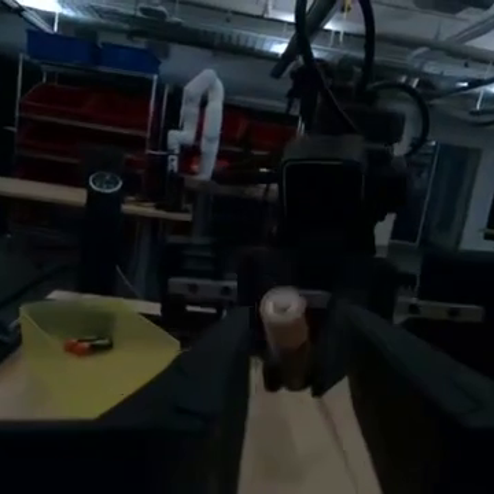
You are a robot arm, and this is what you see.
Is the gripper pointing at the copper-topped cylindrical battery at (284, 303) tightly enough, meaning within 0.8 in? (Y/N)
Y
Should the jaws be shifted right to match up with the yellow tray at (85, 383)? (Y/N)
N
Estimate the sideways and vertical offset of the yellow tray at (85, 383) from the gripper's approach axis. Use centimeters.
Move 18.1 cm left and 21.7 cm down.
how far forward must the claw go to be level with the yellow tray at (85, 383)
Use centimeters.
Approximately 26.9 cm.
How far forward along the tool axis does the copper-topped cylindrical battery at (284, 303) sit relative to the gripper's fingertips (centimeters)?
3.2 cm more.
